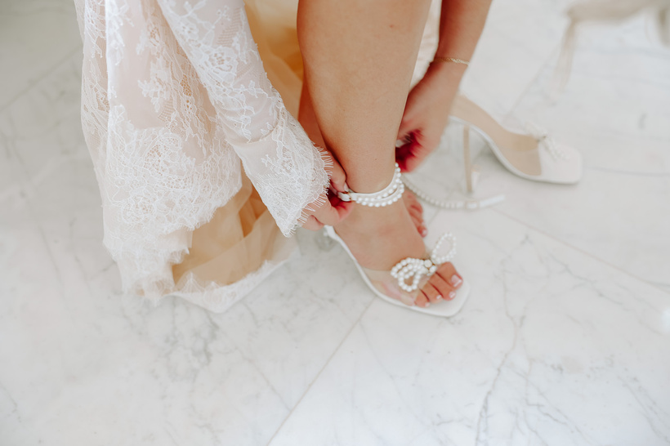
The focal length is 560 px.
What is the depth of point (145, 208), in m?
0.559
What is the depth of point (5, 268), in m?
0.771
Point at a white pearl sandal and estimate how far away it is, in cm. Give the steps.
Position in the image: (408, 267)
Edge pixels: (354, 192), (444, 316)
Size in the image = √((444 − 354)² + (316 − 192)²) = 153 px
Physical size ≈ 19.8 cm
Distance from the camera = focal length × physical size / size in the image = 560 × 19.8 / 153 = 72.5 cm
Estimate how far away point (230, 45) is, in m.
0.453
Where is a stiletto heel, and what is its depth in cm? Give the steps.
Position in the image: (520, 147)
Edge pixels: (452, 108), (579, 178)
Size in the image = √((579 − 452)² + (178 − 108)²) = 145 px
Physical size ≈ 21.3 cm
Distance from the camera = focal length × physical size / size in the image = 560 × 21.3 / 145 = 82.3 cm
